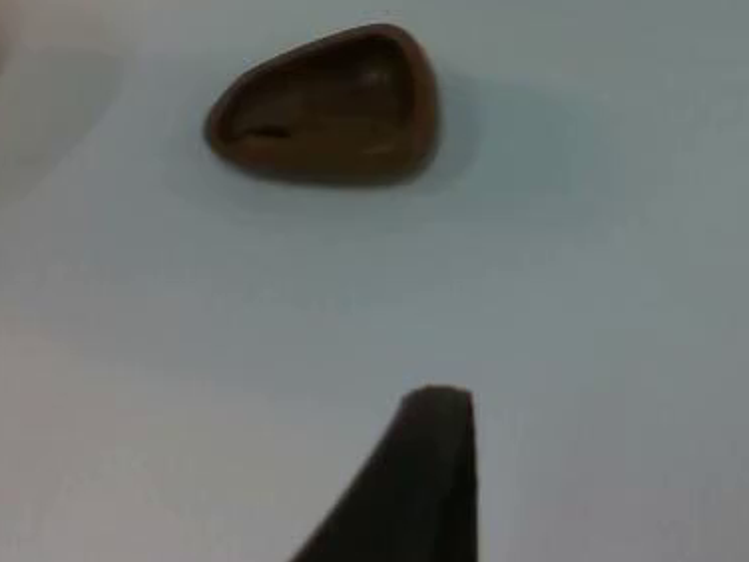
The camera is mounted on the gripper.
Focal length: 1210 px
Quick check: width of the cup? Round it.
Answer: 6 centimeters.
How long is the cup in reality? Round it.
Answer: 9 centimeters.
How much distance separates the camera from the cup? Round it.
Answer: 51 centimeters.
